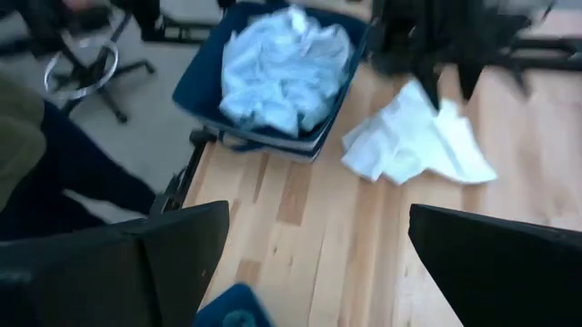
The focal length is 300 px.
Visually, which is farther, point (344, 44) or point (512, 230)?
point (344, 44)

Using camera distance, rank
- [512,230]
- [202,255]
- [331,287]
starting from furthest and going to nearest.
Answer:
[331,287] > [202,255] > [512,230]

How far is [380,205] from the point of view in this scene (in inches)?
20.34

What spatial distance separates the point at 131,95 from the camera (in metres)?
1.857

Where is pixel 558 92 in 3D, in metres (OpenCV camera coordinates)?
(0.523, -0.142, 0.570)

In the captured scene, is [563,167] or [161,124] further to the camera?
[161,124]

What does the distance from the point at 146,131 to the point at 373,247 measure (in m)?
1.610

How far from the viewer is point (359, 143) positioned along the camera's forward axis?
1.829 feet

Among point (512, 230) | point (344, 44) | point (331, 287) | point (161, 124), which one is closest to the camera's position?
point (512, 230)

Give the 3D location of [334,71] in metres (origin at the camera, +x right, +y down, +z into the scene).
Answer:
(0.077, -0.168, 0.528)

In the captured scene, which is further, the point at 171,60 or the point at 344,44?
the point at 171,60

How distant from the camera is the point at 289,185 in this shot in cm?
55.7

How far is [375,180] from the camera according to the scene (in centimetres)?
53.0

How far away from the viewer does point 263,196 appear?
55.3cm

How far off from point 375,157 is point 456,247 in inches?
18.62

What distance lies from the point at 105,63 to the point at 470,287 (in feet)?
7.324

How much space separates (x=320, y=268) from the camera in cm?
48.5

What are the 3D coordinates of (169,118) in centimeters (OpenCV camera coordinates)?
(-71.8, -27.5, 173.9)

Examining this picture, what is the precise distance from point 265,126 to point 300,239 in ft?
0.666

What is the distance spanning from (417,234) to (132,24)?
2624 mm

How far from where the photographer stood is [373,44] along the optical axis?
0.657 m

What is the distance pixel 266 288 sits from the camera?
0.482 m

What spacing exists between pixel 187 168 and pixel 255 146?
17.1 cm
